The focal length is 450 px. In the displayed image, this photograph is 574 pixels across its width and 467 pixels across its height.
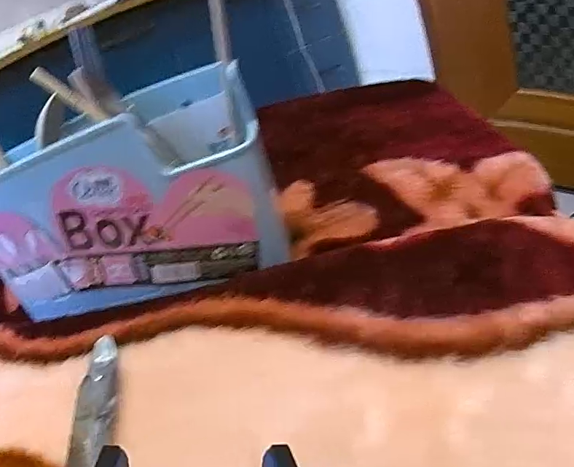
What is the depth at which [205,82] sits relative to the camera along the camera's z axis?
253mm

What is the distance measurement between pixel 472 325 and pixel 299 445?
0.299ft

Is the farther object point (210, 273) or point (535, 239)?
point (210, 273)

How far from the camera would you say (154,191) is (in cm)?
22.2

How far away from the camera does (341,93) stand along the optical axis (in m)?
0.50

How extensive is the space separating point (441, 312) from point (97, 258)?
0.19 metres

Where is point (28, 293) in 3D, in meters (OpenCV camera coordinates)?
(-0.172, 0.034, 0.262)

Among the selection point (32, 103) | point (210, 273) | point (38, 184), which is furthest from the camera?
point (32, 103)

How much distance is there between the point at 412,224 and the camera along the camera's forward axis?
28.0cm

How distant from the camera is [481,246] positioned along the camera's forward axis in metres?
0.22

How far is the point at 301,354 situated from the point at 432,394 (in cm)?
6.0

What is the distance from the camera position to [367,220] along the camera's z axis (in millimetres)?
288

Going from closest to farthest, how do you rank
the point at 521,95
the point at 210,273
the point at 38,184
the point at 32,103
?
the point at 38,184
the point at 210,273
the point at 32,103
the point at 521,95

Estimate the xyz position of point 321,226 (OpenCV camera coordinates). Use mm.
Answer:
(23, -5, 293)

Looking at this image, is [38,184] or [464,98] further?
[464,98]

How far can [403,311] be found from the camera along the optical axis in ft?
0.65

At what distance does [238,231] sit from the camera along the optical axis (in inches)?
9.47

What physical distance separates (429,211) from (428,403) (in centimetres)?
15.3

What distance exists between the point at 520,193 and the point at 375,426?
199 millimetres

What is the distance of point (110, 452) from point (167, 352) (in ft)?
0.37

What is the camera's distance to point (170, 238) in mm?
238

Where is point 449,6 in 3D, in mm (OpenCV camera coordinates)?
(511, -702, 1167)

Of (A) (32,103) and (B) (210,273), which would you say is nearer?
(B) (210,273)
